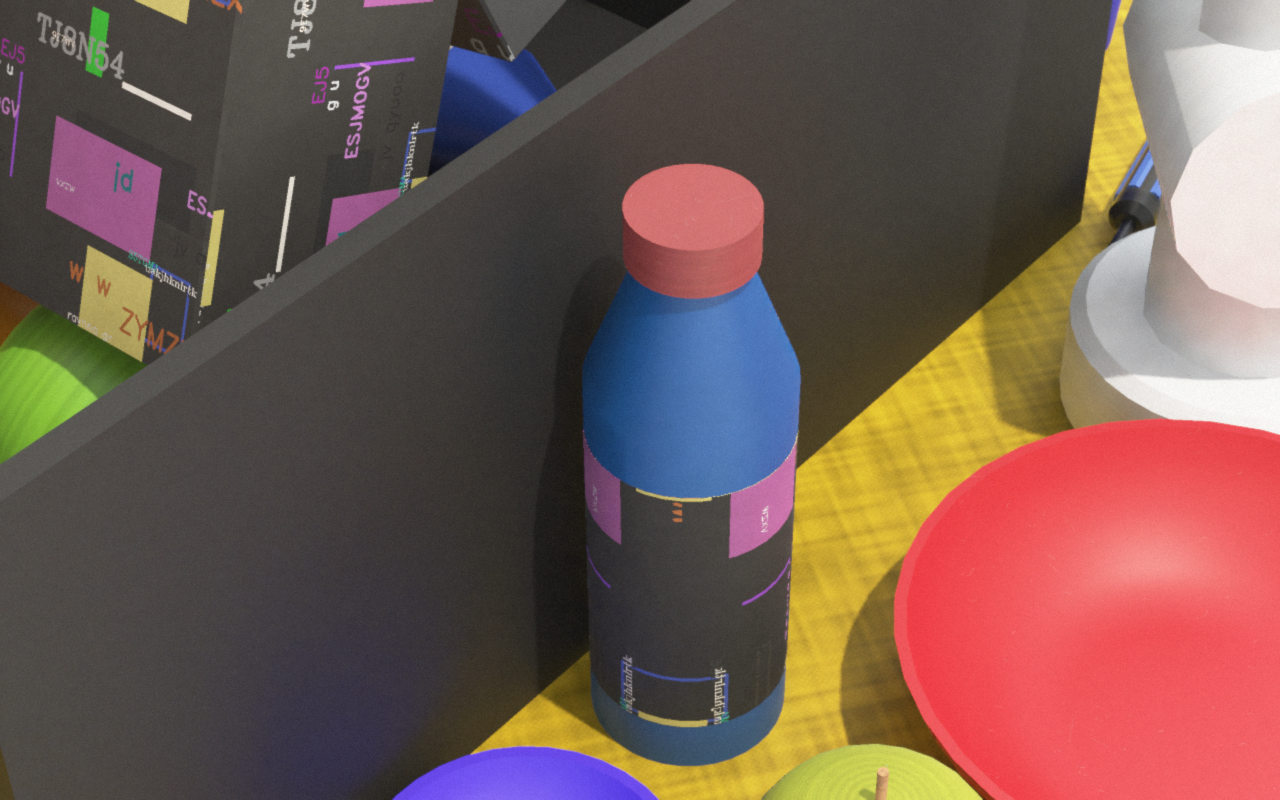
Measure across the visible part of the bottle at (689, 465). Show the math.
Physical size ≈ 4.8 cm
Edges: (584, 465), (796, 465)
Apparent size = 796 - 584 = 212 px
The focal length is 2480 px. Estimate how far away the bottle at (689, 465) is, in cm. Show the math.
Distance from the camera = focal length × physical size / apparent size = 2480 × 4.8 / 212 = 56.2 cm
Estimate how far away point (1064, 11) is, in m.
0.695
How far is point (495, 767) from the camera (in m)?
0.593
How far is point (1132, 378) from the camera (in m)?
0.666
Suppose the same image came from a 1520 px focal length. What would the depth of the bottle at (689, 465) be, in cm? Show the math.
Distance from the camera = focal length × physical size / apparent size = 1520 × 4.8 / 212 = 34.4 cm
